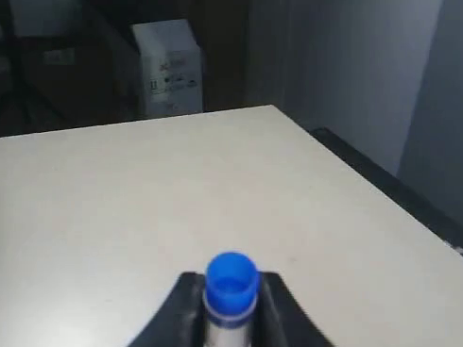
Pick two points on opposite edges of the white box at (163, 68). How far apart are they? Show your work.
True size ≈ 20.7 cm
Opposite edges: (140, 71), (200, 64)
Apparent size = √((200 − 140)² + (71 − 64)²) = 60 px
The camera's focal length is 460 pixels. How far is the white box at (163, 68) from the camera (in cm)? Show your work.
Distance = focal length × true size / apparent size = 460 × 20.7 / 60 = 158.7 cm
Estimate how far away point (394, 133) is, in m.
1.08
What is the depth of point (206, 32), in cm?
176.4
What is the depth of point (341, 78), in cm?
124.7
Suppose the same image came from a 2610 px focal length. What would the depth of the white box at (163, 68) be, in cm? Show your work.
Distance = focal length × true size / apparent size = 2610 × 20.7 / 60 = 900.5 cm
